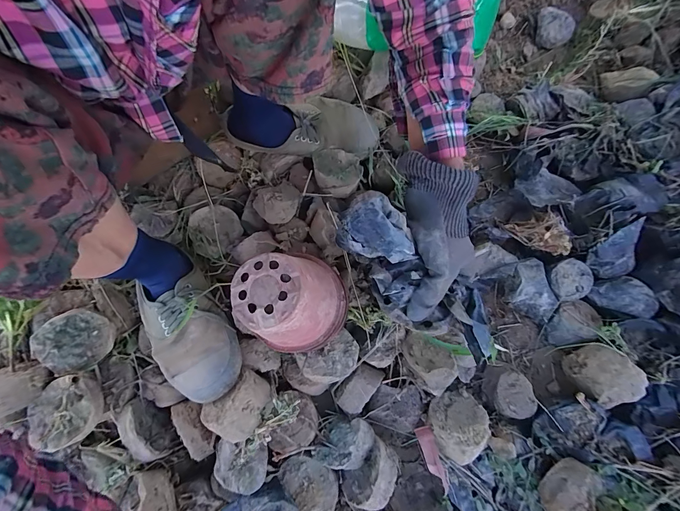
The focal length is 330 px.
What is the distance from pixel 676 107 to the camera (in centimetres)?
46.1

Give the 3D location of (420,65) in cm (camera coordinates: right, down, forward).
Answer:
(6.9, -16.3, 28.0)

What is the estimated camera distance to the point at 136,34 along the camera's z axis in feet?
0.59

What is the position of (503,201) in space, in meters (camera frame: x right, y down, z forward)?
(0.244, -0.080, 0.483)

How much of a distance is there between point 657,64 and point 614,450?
1.996ft

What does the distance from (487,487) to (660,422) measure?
220 mm

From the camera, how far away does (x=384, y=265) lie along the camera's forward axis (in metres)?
0.30

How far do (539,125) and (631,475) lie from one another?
1.594ft

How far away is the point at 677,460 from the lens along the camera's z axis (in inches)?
14.54

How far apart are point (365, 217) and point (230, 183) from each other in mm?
313

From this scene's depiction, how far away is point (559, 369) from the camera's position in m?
0.45

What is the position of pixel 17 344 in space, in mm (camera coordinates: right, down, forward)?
(-382, 105, 385)

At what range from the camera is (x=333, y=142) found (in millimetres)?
468

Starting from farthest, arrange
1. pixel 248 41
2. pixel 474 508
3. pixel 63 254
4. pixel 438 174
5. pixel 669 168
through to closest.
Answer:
pixel 669 168
pixel 474 508
pixel 438 174
pixel 248 41
pixel 63 254

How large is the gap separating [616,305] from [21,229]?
1.986ft

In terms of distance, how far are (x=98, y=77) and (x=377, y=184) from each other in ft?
1.23

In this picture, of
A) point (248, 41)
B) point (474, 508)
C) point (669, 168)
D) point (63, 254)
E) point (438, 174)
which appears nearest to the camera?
point (63, 254)

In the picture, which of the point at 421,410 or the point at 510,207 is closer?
the point at 421,410

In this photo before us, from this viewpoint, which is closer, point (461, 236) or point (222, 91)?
point (461, 236)

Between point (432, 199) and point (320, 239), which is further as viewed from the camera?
point (320, 239)

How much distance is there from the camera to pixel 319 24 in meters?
0.22

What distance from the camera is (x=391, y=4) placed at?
0.26m

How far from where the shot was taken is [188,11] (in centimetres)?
18.4
